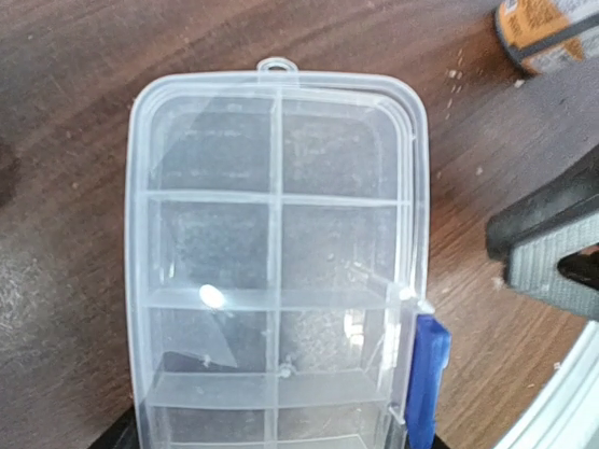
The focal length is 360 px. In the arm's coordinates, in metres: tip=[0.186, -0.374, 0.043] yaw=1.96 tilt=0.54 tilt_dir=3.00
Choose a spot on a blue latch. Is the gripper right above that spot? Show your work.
Blue latch: pixel (430, 354)
Spot straight below the gripper: (268, 427)
Offset right in the picture ≈ 0.022 m
Offset up in the picture ≈ 0.029 m
Picture right, in the arm's axes = (cos(yaw), sin(yaw)) = (cos(1.96), sin(1.96)) = (-0.379, 0.925)
Picture up, in the arm's axes = (-sin(yaw), cos(yaw)) = (-0.925, -0.379)
Move = offset right × picture right + offset up × picture up = 0.022 × (-0.379, 0.925) + 0.029 × (-0.925, -0.379) = (-0.035, 0.009) m
Target = tip + move = (0.186, -0.374) + (-0.035, 0.009) = (0.151, -0.365) m
Distance to move = √((-0.035)² + 0.009²) = 0.036 m
Lined up (within 0.02 m)? 0.036 ≥ 0.02, so no
